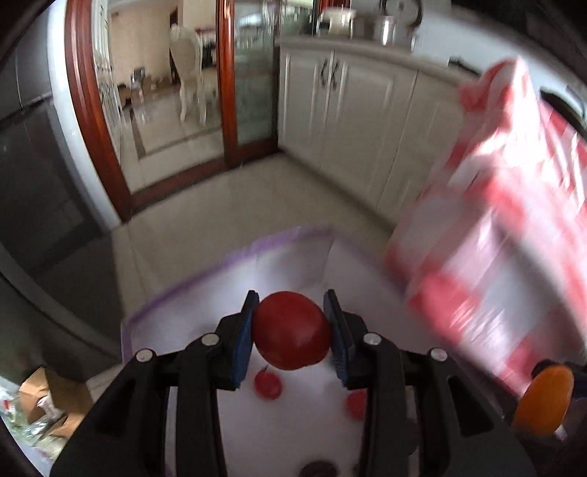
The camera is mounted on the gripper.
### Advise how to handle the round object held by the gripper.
Grip gently, avoid squeezing it.

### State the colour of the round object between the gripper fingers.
The round object is red.

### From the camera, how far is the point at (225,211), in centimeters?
107.1 cm

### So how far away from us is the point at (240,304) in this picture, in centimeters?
25.3 cm

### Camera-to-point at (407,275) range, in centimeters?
18.0 cm

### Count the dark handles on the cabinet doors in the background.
There are two dark handles on the cabinet doors.

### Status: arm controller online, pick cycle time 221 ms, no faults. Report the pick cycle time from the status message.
221 ms

